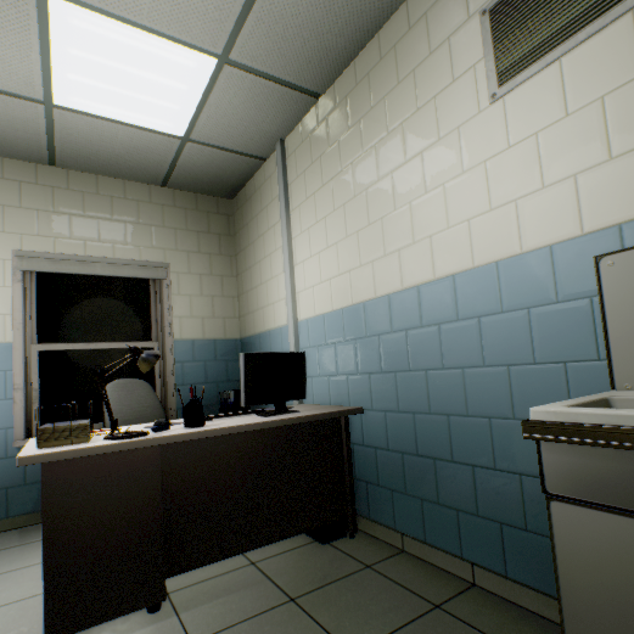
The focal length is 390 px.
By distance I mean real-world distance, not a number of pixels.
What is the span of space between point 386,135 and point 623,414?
2.16 metres

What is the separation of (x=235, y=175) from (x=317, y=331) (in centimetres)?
213

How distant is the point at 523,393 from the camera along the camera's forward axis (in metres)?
1.74

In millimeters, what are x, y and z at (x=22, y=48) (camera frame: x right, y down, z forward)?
(-1840, -1668, 2570)

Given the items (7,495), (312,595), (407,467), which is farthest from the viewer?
(7,495)

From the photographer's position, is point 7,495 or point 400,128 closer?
point 400,128

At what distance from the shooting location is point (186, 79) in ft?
9.58

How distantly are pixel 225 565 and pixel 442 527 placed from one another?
1323mm

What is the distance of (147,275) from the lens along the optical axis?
4127mm

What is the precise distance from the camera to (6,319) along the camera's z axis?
3480 mm

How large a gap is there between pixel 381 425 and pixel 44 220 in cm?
363

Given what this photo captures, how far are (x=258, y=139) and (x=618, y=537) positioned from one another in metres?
3.72

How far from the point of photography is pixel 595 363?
1.51m

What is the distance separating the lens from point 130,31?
251 cm

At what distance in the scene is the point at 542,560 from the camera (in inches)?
64.4

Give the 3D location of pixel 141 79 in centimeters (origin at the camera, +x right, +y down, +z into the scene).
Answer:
(-124, -167, 289)

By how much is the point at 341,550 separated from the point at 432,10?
3.21m

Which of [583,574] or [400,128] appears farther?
[400,128]

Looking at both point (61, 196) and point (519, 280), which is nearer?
point (519, 280)

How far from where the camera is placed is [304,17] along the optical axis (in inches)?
98.5

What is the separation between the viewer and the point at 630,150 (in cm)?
145

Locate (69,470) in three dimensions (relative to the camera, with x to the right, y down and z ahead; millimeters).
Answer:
(-1142, 715, 1767)

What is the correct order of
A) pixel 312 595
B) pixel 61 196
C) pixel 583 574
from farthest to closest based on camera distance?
pixel 61 196, pixel 312 595, pixel 583 574
